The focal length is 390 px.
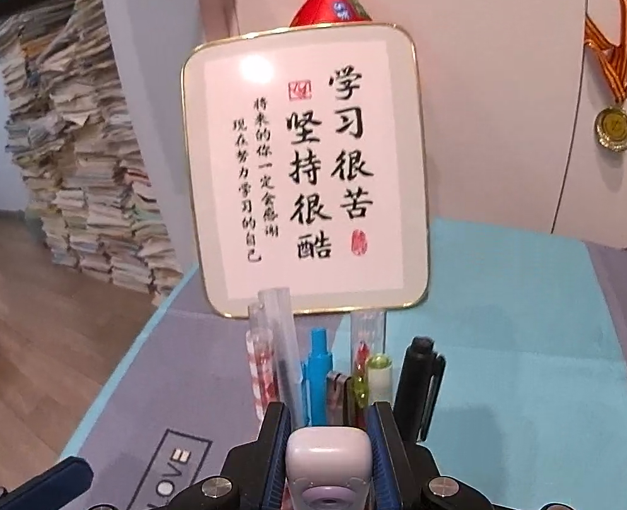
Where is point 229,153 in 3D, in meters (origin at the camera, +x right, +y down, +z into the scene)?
(-0.068, -0.085, 0.307)

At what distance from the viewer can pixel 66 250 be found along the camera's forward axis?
1.35 metres

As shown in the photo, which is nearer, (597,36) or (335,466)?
(335,466)

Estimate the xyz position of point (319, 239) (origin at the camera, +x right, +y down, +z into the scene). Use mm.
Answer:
(5, -13, 315)

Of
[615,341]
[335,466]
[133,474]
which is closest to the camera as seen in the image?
[335,466]

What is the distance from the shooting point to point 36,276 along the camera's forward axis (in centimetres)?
144.8

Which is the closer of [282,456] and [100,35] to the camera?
[282,456]

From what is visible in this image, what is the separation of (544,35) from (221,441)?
23.09 inches

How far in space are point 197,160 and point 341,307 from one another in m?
0.17

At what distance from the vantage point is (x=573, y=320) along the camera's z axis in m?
0.29

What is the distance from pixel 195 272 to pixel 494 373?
302 millimetres

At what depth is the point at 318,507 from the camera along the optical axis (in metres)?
0.10

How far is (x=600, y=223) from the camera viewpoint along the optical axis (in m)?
0.50

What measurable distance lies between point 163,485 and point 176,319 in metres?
0.16

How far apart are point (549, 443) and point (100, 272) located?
146.4cm

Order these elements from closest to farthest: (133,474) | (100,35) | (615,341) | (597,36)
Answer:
(133,474) < (615,341) < (597,36) < (100,35)

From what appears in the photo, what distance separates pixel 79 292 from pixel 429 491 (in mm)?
1535

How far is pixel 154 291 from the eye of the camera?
1185 mm

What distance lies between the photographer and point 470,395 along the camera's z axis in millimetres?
246

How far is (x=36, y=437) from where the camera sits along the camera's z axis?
804 mm

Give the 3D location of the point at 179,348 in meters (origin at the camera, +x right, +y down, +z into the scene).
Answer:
(-0.116, 0.078, 0.313)

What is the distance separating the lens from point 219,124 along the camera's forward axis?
0.993ft

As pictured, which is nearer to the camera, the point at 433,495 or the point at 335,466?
the point at 433,495
